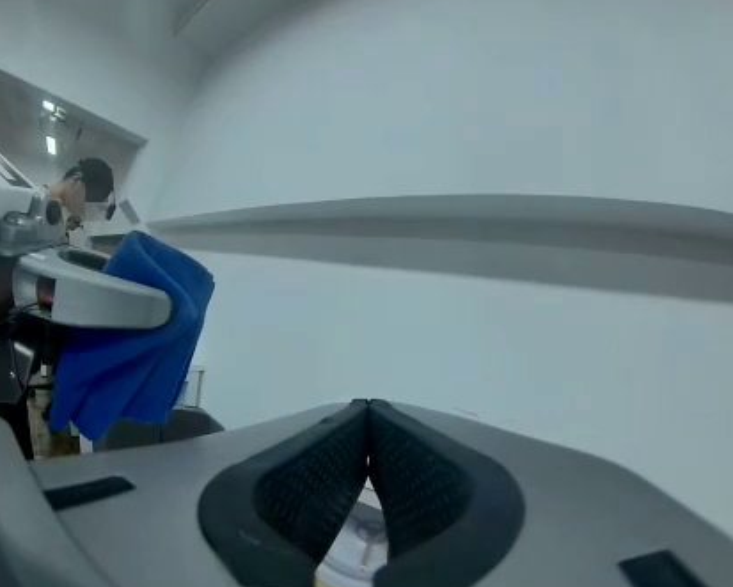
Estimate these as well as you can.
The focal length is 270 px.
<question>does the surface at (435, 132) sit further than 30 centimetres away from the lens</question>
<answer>Yes</answer>
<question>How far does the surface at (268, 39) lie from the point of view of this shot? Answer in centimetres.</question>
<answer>Roughly 129.3 centimetres.</answer>
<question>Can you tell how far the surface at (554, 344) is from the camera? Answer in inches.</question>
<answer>Looks like 22.9 inches.</answer>
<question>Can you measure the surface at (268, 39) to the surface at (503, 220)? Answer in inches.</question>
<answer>Straight line: 76.0 inches.</answer>
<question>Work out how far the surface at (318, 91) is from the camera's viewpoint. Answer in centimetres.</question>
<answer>The surface at (318, 91) sits about 90.1 centimetres away.</answer>
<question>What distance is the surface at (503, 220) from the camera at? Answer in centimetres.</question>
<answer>I'd estimate 66.9 centimetres.</answer>
